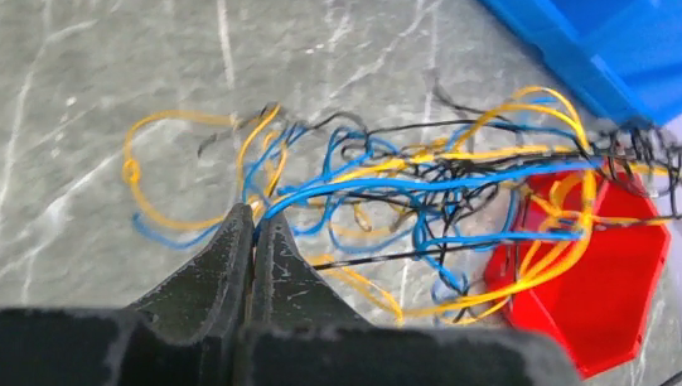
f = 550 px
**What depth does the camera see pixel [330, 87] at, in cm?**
Roughly 39.8 cm from the viewpoint.

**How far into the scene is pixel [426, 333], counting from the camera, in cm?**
I'd say 3.5 cm.

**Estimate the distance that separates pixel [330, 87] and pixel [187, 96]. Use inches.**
4.6 in or so.

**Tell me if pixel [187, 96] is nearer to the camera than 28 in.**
yes

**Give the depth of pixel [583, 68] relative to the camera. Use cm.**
About 55.8 cm from the camera.

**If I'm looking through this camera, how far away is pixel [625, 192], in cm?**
53.1 cm from the camera.

